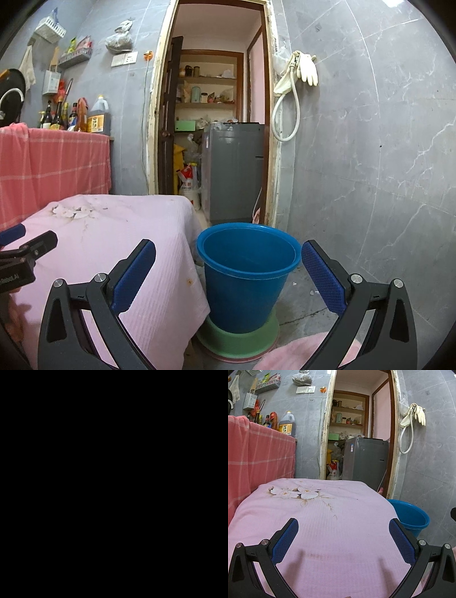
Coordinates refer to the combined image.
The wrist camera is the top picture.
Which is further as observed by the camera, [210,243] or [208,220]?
[208,220]

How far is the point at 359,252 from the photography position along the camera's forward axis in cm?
48.8

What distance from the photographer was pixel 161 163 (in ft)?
3.52

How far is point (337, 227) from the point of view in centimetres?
63.2

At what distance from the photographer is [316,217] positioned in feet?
2.58

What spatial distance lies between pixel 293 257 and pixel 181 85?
224.9cm

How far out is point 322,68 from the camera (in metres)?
0.61

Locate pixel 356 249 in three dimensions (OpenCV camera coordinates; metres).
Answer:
(0.494, 0.229, 0.502)

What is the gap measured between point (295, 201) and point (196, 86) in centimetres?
193.4

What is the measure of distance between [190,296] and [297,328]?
0.57 metres

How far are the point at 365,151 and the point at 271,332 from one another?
69.3cm

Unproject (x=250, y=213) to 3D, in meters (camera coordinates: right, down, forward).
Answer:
(0.198, 0.198, 1.459)

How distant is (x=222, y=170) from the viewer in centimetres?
132.9

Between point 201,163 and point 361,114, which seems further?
point 201,163

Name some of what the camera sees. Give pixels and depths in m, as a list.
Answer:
- blue bucket (248, 273): 0.301 m

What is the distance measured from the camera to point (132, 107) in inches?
31.18

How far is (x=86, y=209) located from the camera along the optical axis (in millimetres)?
343

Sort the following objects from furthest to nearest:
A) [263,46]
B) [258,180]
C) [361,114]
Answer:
[258,180] > [263,46] > [361,114]
